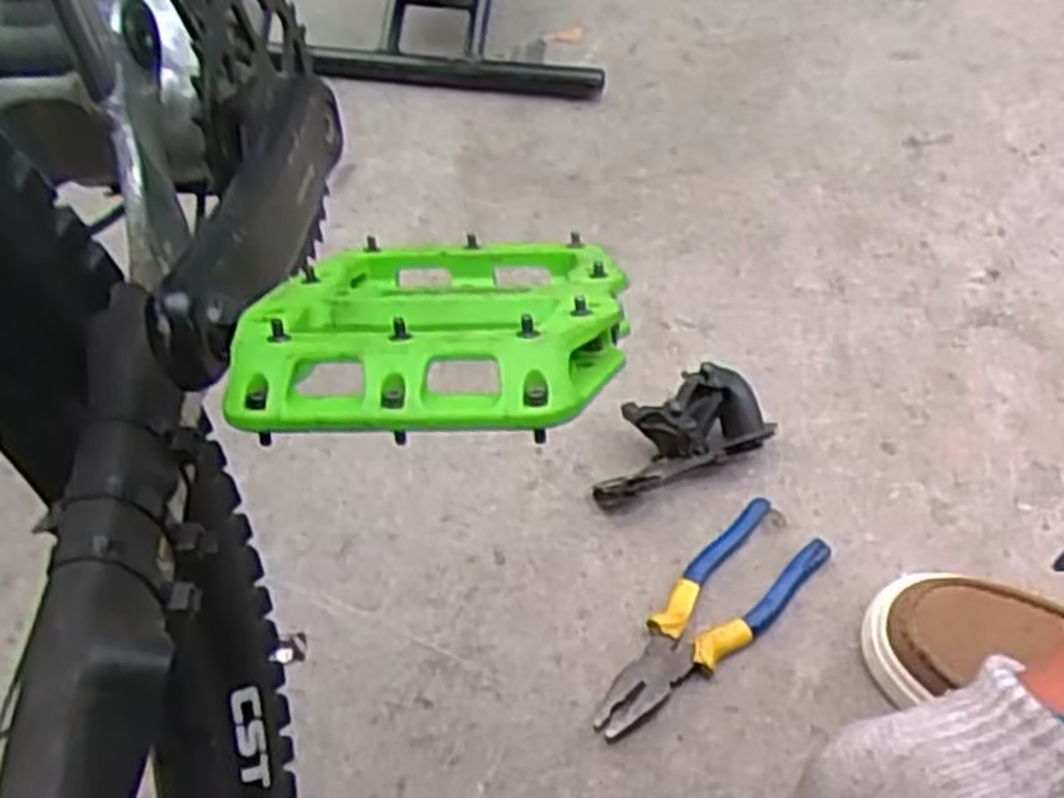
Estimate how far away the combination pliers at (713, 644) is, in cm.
64.5
